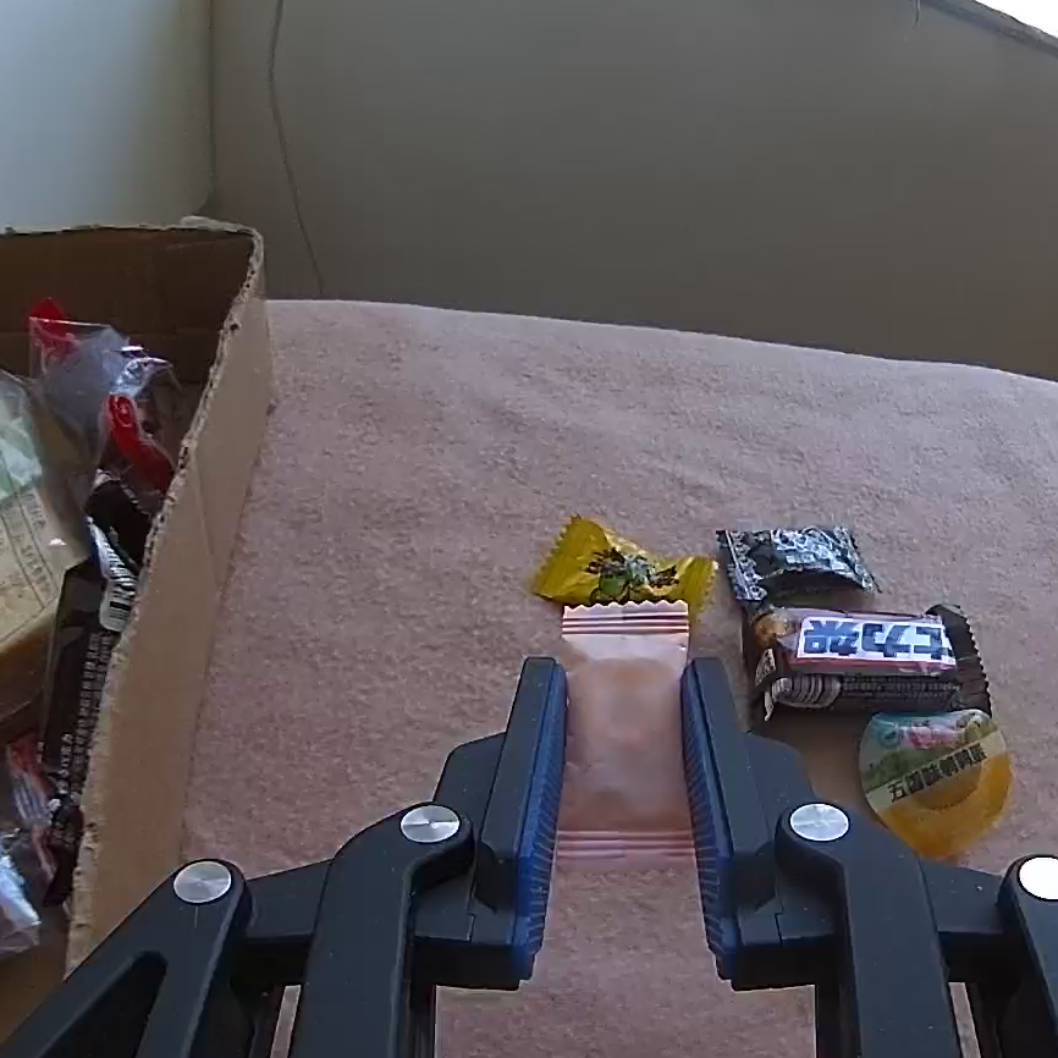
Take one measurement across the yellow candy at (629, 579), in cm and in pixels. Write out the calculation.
Physical size ≈ 4.8 cm
Endpoints: (548, 553), (705, 605)
Apparent size = √((705 - 548)² + (605 - 553)²) = 165 px
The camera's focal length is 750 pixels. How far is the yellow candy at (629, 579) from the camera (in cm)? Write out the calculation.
Distance = focal length × physical size / apparent size = 750 × 4.8 / 165 = 21.8 cm
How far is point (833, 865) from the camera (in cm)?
7.1
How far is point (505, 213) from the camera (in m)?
0.67
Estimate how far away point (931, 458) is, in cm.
29.6
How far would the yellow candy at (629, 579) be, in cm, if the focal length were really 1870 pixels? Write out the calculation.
Distance = focal length × physical size / apparent size = 1870 × 4.8 / 165 = 54.4 cm
